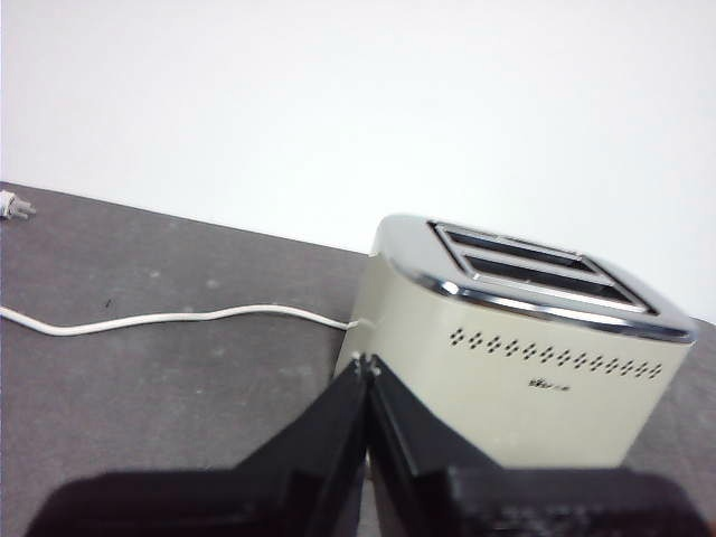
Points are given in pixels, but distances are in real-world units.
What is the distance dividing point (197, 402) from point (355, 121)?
47.6cm

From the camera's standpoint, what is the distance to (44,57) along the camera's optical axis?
0.651m

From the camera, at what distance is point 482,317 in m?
0.328

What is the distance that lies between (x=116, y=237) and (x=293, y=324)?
0.267 m

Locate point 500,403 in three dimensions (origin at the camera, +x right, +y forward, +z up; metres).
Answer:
(0.095, 0.360, -0.095)

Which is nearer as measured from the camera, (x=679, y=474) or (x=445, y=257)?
(x=445, y=257)

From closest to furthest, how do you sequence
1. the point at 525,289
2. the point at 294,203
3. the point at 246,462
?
the point at 246,462 → the point at 525,289 → the point at 294,203

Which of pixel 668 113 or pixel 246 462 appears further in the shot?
pixel 668 113

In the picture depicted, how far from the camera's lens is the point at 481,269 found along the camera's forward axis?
39.0cm

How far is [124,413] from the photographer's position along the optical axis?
392 mm

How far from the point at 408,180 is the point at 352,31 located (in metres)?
0.231

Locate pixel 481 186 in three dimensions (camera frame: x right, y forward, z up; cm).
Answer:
(18.7, 82.6, 13.5)

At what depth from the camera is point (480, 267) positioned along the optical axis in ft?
1.277

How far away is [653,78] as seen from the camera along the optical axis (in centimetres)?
77.9

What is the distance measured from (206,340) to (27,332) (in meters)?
0.150

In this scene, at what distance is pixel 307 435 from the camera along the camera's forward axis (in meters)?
0.089

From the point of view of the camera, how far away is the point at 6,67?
0.650m
